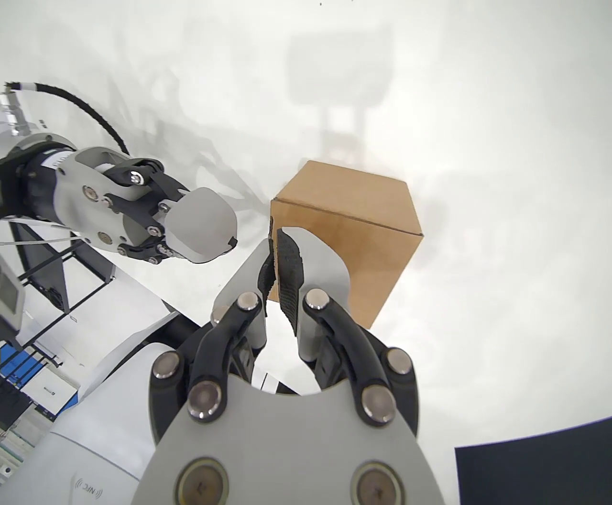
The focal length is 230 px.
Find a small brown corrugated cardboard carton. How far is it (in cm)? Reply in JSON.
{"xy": [364, 214], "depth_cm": 13.0}
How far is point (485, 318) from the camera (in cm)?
21.4
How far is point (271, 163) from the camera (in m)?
0.20
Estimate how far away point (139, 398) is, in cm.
37.0
